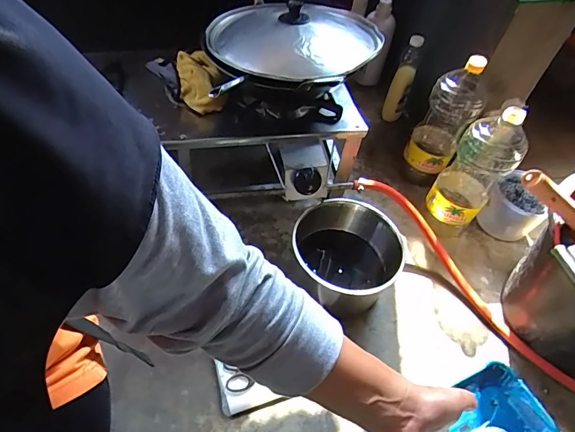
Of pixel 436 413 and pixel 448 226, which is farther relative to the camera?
pixel 448 226

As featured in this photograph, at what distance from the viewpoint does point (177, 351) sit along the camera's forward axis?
302mm

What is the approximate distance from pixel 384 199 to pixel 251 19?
477 millimetres

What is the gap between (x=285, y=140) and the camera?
2.412 feet

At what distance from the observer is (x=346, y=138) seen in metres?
0.761

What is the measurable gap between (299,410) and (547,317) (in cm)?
45.5

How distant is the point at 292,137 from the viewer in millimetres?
729

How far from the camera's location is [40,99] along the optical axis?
0.486 feet

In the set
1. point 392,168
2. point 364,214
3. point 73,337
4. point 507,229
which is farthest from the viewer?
point 392,168

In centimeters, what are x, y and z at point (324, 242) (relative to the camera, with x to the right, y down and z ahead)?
(7.6, 5.5, 81.2)

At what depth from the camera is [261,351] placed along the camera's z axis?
324 mm

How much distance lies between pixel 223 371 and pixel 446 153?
0.640 m

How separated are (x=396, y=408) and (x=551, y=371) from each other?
1.631 ft

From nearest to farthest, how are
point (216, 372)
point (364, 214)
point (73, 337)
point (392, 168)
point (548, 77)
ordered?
point (73, 337) < point (216, 372) < point (364, 214) < point (392, 168) < point (548, 77)

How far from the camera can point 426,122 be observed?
883 millimetres

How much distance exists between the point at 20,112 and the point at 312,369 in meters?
0.280

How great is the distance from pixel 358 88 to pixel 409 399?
94.8 cm

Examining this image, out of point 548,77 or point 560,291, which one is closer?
point 560,291

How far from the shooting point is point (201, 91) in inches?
28.95

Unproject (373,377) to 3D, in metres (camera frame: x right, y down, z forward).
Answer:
(0.079, 0.149, 0.364)

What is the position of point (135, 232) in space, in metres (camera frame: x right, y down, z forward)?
(-0.083, 0.009, 0.206)

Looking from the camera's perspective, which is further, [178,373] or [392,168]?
[392,168]

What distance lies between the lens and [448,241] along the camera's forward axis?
34.24 inches
